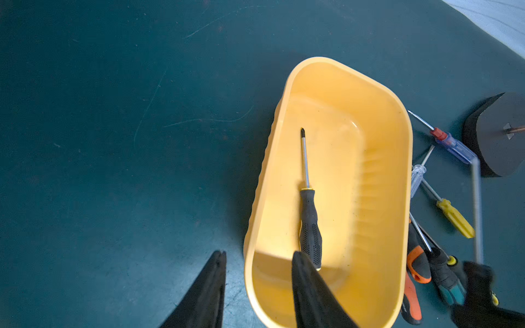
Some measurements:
Input: How big is the gap between the gripper tips and the storage box @ x=369, y=170?
A. 20.7 cm B. 14.7 cm C. 29.2 cm
Output: A. 20.7 cm
Input: Does the TCP fall short of the blue-and-red screwdriver @ x=454, y=148 after 10 cm along its heading?
A. Yes B. No
Output: A. Yes
Input: How big is the sideways gap from the hand to the blue-and-red screwdriver @ x=454, y=148, and which way?
A. right: 32.5 cm B. left: 32.5 cm
Output: A. right: 32.5 cm
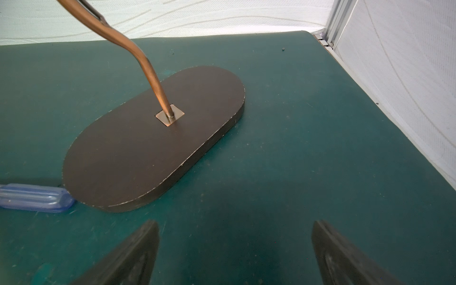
Input: How big is the gap between the gripper tips and the hook stand @ x=147, y=143?
A. 13.2 cm B. 28.9 cm C. 63.3 cm
Output: A. 13.2 cm
